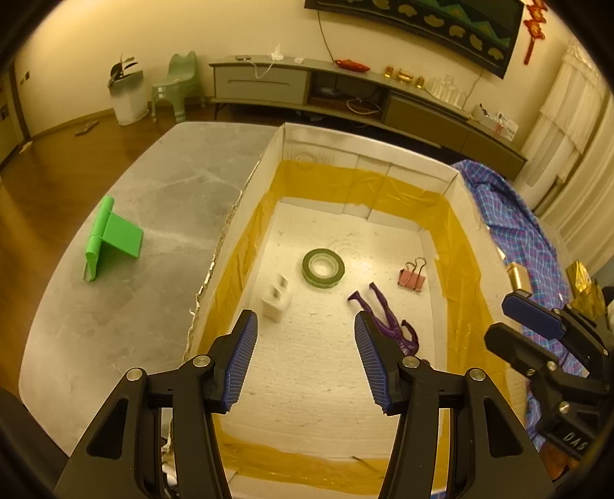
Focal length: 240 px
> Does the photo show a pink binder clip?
yep
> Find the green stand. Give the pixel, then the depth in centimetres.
column 111, row 238, 21.7cm
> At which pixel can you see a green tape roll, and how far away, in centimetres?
column 323, row 266, 26.7cm
